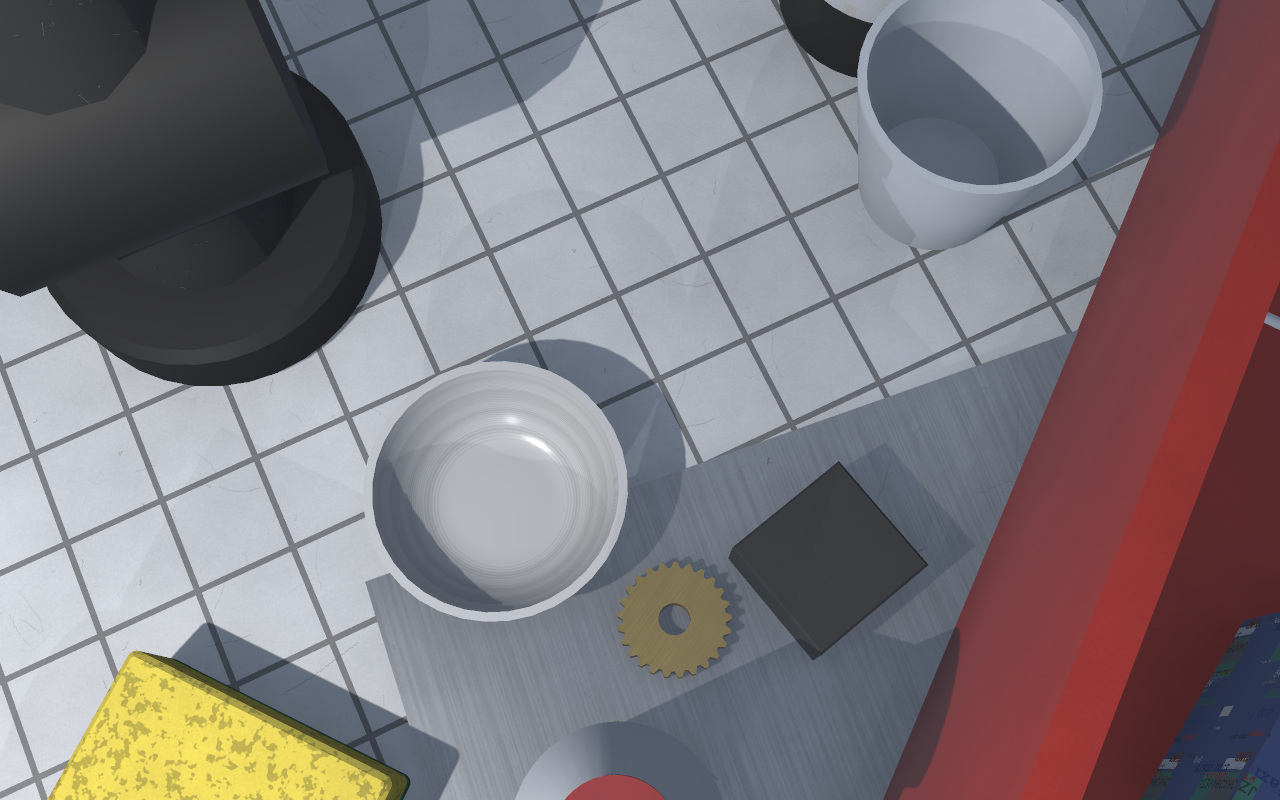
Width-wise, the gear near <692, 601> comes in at 37 mm.
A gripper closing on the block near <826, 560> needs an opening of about 48 mm.
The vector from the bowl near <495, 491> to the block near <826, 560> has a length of 116 mm.
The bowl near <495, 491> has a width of 87 mm.
